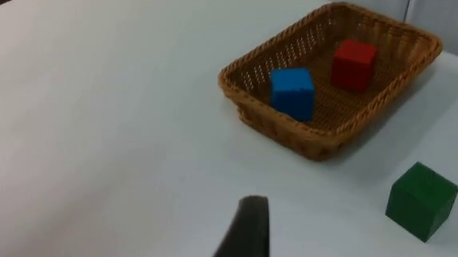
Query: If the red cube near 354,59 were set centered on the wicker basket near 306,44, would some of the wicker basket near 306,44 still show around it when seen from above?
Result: yes
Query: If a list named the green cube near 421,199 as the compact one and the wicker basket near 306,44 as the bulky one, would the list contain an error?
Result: no
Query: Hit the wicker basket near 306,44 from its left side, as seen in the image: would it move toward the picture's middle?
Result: no
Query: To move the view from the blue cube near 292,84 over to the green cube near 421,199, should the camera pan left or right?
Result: right
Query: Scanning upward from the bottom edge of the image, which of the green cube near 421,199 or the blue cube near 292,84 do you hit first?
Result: the green cube
